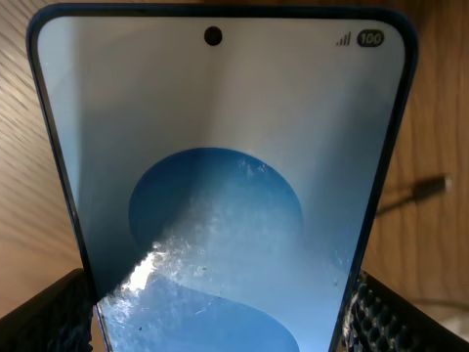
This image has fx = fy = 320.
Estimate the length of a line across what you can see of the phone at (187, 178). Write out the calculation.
Real size ~ 7.3 cm
Edges: (61, 178), (384, 178)
Size in pixels = 384 - 61 = 323 px
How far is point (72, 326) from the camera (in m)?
0.081
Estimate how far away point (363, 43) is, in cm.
5.7
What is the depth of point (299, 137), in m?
0.066
